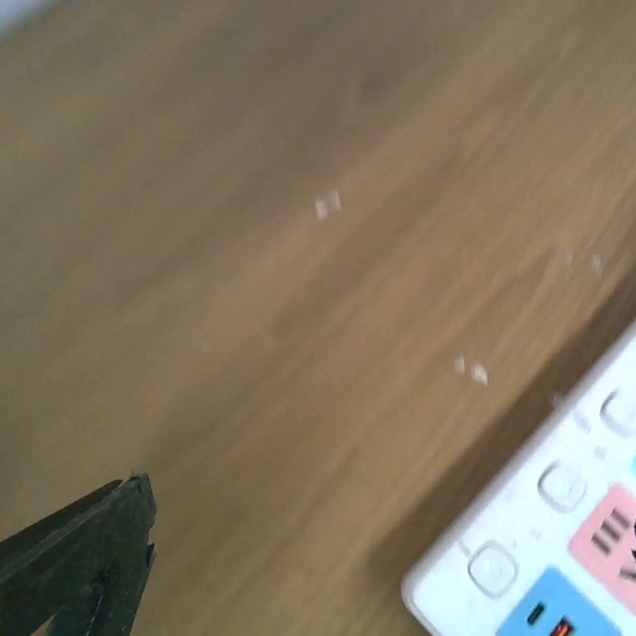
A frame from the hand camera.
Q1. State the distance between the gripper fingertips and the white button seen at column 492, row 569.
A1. The gap is 0.117 metres.

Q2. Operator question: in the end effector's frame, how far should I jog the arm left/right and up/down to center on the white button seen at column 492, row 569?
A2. Shift 0.037 metres right and 0.092 metres down.

